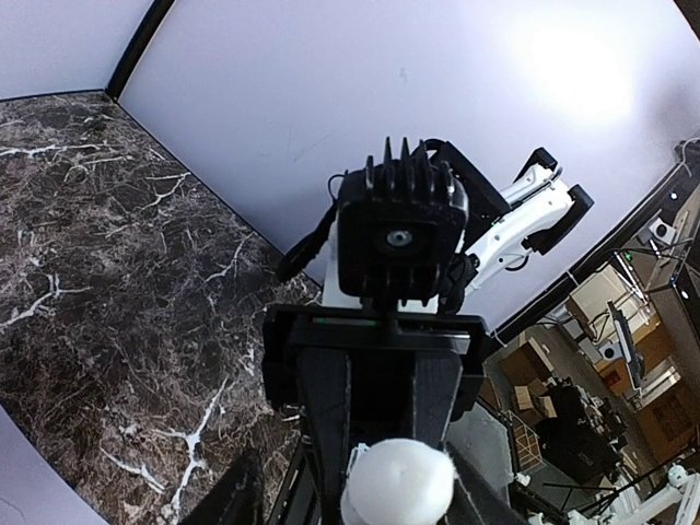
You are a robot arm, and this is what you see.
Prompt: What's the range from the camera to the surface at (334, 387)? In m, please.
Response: 0.134 meters

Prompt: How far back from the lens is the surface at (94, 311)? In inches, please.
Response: 13.9 inches

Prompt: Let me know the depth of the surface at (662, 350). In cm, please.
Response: 372.6 centimeters

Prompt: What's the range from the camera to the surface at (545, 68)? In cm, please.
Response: 53.4 centimeters

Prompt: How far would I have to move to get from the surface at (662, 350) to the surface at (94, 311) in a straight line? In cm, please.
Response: 587.3 centimeters

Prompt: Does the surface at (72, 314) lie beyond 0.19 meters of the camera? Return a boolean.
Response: true

